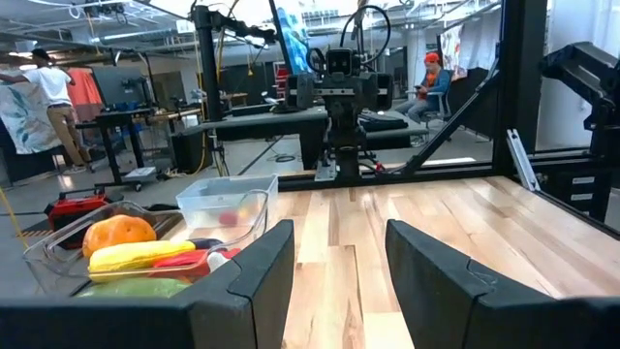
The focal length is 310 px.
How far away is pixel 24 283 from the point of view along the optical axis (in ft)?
7.245

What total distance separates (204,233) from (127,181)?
4065 millimetres

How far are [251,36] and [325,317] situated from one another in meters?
1.244

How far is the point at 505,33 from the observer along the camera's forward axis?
0.646 m

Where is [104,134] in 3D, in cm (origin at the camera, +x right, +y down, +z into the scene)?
(-261.0, -54.1, 389.1)

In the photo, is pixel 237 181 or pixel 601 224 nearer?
pixel 601 224

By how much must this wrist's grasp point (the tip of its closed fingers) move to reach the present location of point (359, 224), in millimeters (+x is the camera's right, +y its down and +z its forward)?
(75, 66, 459)

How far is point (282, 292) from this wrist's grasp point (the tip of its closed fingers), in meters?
0.034

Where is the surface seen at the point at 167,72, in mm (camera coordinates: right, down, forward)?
(-2267, -1637, 4853)

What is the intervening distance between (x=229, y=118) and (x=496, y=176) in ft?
3.070

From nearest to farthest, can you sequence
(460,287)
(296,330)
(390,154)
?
(460,287) < (296,330) < (390,154)

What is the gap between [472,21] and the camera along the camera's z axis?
167.18 inches

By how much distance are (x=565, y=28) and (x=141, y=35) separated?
546.5 centimetres

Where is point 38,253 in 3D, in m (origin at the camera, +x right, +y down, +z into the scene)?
(-0.315, 0.087, 0.356)

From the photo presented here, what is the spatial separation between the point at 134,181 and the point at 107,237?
4.174 meters

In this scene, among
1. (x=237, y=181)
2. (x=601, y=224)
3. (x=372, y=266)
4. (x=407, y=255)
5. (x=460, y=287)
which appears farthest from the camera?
(x=237, y=181)

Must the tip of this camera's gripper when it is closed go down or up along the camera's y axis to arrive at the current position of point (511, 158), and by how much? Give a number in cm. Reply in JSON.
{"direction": "up", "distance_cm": 6.3}

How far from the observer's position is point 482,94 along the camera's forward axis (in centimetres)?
69.7

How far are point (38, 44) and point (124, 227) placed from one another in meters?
6.147

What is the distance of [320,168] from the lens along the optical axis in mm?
867

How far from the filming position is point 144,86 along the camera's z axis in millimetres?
3947

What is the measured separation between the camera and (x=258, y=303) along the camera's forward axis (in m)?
0.062

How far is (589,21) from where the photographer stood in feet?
9.696

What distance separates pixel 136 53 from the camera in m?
4.761

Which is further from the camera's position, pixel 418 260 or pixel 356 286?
pixel 356 286

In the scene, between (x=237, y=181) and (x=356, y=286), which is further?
(x=237, y=181)

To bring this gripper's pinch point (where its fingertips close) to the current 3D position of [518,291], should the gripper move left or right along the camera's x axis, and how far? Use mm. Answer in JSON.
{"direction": "right", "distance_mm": 30}
